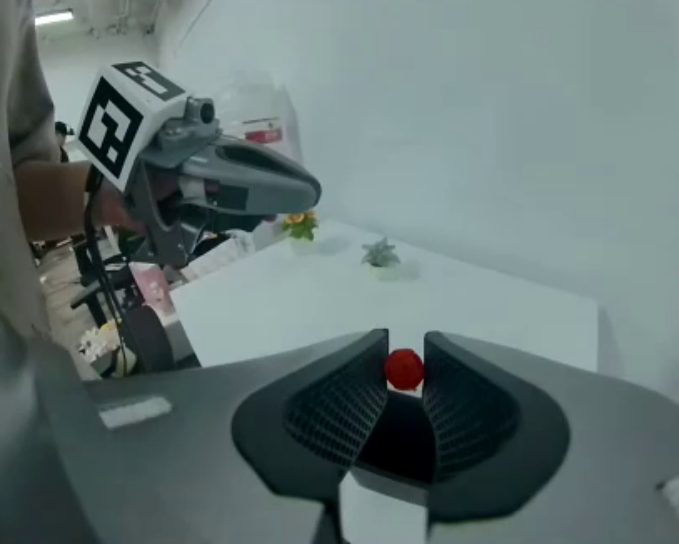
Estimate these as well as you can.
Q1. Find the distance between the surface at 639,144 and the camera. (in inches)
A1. 8.2 inches

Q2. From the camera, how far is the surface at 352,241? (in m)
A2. 0.824 metres

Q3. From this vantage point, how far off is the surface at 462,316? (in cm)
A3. 47.9 centimetres

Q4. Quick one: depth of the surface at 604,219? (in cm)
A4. 32.9 centimetres

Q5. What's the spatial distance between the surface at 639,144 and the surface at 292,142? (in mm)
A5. 1162 millimetres

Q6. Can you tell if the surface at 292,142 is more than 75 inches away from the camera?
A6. no

